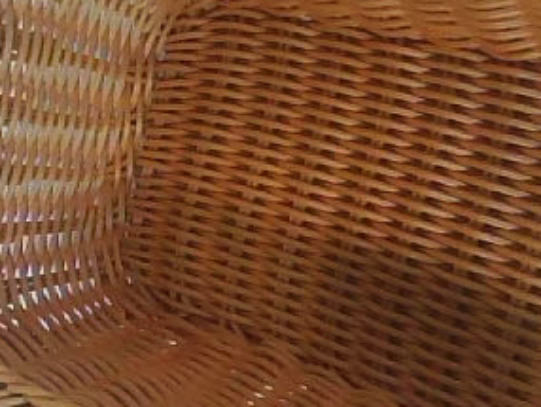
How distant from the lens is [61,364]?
1.068ft

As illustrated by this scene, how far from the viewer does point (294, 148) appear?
350 millimetres

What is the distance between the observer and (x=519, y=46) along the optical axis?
0.304 meters

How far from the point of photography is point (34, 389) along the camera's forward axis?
29.9 cm

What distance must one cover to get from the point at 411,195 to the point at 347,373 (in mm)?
65

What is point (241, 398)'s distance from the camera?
31.7 centimetres

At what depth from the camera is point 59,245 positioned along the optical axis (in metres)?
0.372

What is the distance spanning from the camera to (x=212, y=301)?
1.187ft

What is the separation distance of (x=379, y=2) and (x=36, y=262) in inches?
6.23

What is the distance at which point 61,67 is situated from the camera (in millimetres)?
358

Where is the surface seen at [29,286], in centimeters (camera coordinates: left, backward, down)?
(9.0, -36.0, 3.1)

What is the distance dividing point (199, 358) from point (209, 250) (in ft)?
0.143

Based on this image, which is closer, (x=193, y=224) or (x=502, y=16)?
(x=502, y=16)

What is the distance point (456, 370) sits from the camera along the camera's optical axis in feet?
1.026

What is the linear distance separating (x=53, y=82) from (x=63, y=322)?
89 mm

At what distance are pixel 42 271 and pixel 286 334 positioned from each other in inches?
3.79

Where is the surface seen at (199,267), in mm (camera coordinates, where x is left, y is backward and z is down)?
(27, -366, 24)

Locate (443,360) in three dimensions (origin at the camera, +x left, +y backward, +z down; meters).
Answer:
(-0.056, -0.314, 0.051)

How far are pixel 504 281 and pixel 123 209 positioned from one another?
0.156 meters
